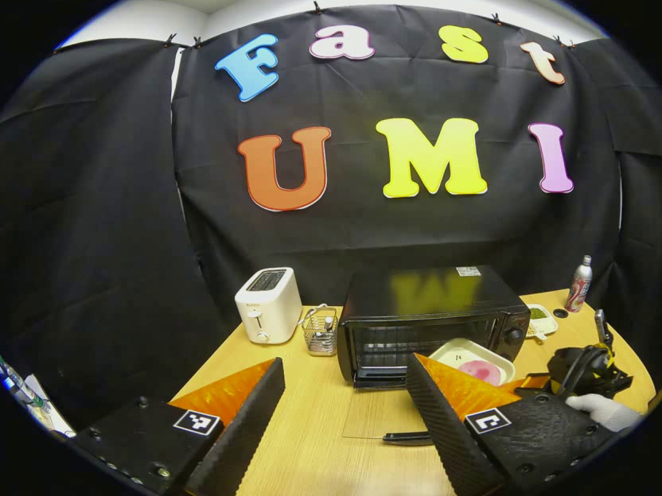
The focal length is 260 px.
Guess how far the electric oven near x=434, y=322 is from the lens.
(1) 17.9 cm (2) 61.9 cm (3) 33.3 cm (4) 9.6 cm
3
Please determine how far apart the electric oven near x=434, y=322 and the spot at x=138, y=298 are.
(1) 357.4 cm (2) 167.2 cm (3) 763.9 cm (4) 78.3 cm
4
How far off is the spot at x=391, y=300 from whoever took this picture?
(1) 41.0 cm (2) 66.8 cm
1
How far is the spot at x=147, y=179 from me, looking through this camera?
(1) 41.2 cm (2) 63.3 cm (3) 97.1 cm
2
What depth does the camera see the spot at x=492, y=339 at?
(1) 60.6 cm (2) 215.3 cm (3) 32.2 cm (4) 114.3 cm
3
